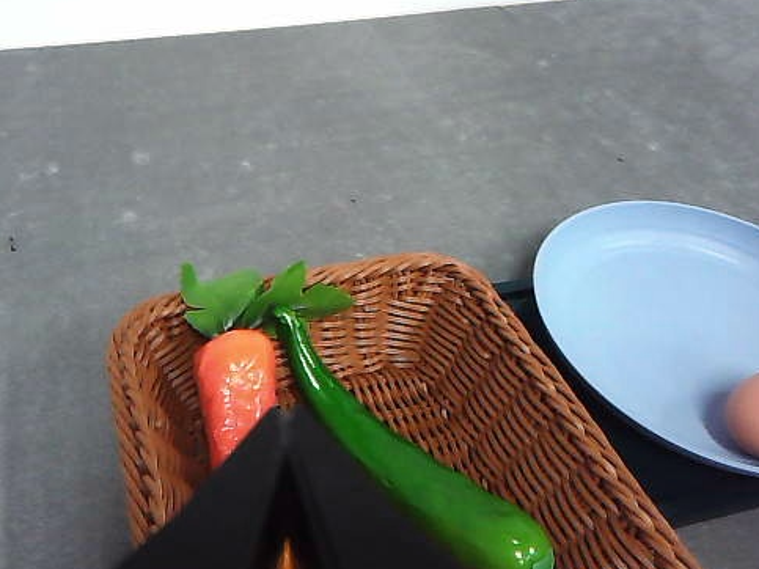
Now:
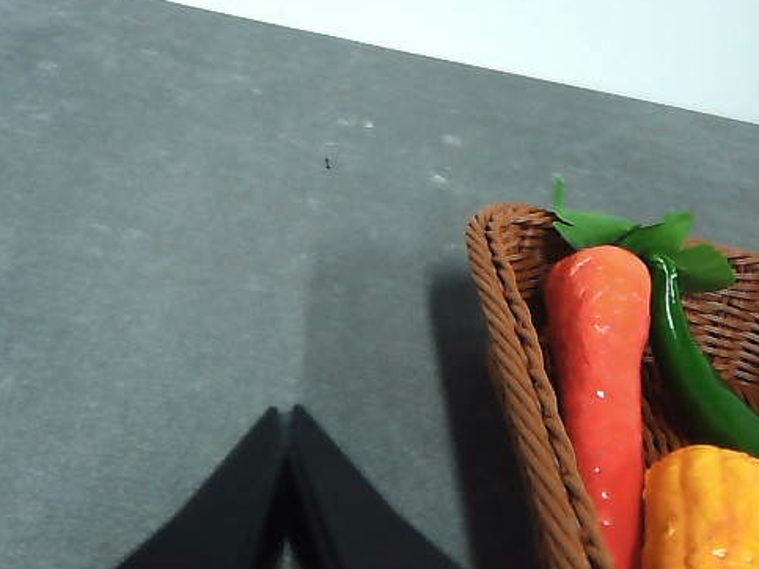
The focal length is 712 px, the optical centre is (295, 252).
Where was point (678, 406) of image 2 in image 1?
[327, 434]
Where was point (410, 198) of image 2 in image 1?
[101, 257]
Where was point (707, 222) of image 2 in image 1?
[382, 166]
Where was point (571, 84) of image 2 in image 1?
[259, 26]
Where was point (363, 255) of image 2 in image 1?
[57, 355]
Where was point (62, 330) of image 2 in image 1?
out of view
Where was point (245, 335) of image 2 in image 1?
out of view
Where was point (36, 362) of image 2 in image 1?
out of view
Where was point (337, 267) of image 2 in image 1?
[30, 384]
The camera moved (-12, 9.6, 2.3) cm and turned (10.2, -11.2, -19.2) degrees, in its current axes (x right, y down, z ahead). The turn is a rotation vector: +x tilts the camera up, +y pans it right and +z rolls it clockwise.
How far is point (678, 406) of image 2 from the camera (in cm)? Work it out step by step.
In image 1: (327, 434)
Lens distortion: small
Without the rotation = (327, 434) rotated by (-10.2, 11.2, 19.2) degrees = (384, 605)
Disparity in x = 384 − 678 = -294 px
Pixels from centre = 384 − 295 = 89 px
Depth = (focal length × move right − pixels from centre × move ahead) / disparity = (712 × (-12) − 89 × 2.3) / (-294) = (-8544 − 204.7) / (-294) = -8748.7 / (-294) = 29.8 cm
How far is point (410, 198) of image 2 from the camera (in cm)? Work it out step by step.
In image 1: (101, 257)
Lens distortion: small
Without the rotation = (101, 257) rotated by (-10.2, 11.2, 19.2) degrees = (229, 341)
Disparity in x = 229 − 410 = -181 px
Pixels from centre = 229 − 295 = -66 px
Depth = (focal length × move right − pixels from centre × move ahead) / disparity = (712 × (-12) − (-66) × 2.3) / (-181) = (-8544 − (-151.8)) / (-181) = -8392.2 / (-181) = 46.4 cm
